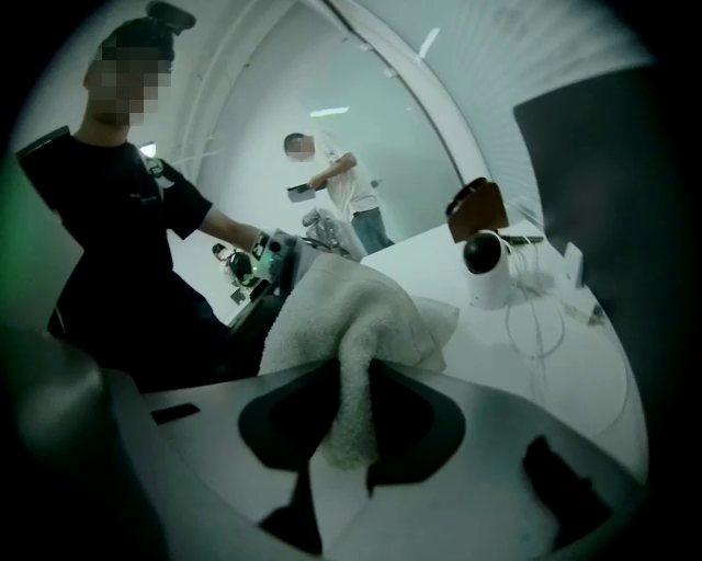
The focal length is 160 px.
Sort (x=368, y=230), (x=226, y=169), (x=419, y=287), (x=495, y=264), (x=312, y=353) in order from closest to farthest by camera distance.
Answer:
(x=312, y=353), (x=495, y=264), (x=419, y=287), (x=368, y=230), (x=226, y=169)

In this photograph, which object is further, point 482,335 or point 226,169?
point 226,169

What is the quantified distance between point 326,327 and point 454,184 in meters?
1.875

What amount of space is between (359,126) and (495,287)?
1988 mm

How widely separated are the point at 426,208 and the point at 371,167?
0.747 metres

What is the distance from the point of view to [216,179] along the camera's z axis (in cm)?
219.4

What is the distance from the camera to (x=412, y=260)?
50.0cm

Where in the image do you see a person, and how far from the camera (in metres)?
(335, 186), 1.207 metres

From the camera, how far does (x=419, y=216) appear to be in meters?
1.698

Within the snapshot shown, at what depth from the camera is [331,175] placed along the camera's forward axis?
112.9 centimetres

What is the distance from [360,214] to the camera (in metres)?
1.256

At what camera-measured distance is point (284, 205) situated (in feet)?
6.961

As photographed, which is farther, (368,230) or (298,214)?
(298,214)

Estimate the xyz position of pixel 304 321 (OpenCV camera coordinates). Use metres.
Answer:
(-0.031, 0.027, 0.102)

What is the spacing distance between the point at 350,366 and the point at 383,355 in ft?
0.082

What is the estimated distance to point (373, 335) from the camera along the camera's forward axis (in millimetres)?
104

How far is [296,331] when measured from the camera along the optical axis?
0.100 metres

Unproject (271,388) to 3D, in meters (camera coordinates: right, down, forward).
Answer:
(-0.035, 0.047, 0.060)
